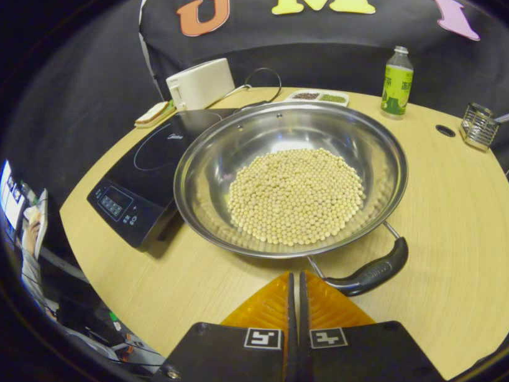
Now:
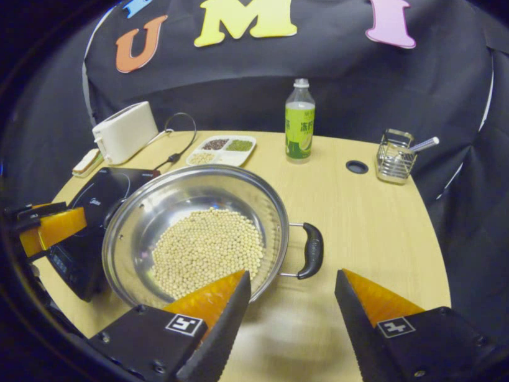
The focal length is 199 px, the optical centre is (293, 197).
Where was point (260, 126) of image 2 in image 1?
[346, 88]
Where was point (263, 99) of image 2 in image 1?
[347, 65]
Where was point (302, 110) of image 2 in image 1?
[404, 71]
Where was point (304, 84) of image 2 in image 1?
[404, 50]
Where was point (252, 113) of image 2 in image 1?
[336, 76]
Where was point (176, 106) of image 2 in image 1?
[253, 66]
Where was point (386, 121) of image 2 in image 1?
[463, 98]
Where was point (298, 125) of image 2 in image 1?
[399, 83]
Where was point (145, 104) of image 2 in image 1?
[223, 60]
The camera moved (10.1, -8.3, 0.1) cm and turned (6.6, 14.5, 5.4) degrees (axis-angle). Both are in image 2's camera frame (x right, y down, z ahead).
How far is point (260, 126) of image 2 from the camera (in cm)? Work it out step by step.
Same point in image 1: (346, 88)
Lens distortion: too large to triangulate
Depth ≈ 66.2 cm
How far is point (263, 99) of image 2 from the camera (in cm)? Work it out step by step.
Same point in image 1: (347, 65)
Lens distortion: too large to triangulate
Depth ≈ 58.9 cm
